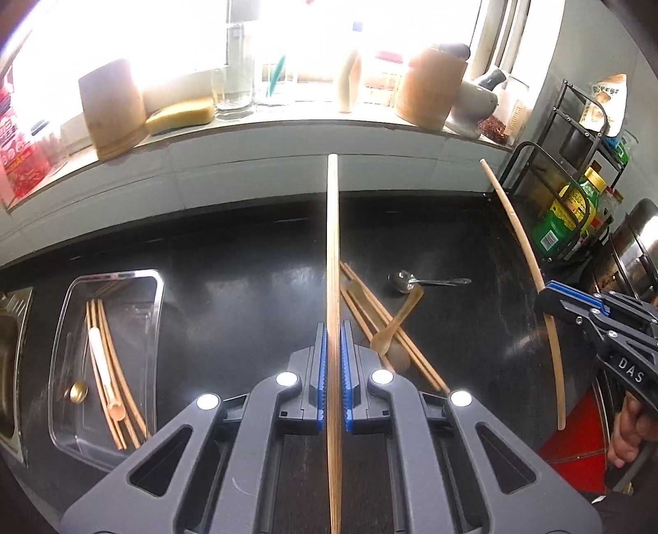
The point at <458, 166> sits 44 cm from the camera.
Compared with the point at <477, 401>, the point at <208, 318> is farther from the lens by 24 cm.
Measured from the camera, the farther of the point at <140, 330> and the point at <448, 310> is the point at <448, 310>.
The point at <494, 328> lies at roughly 34 cm from the camera.
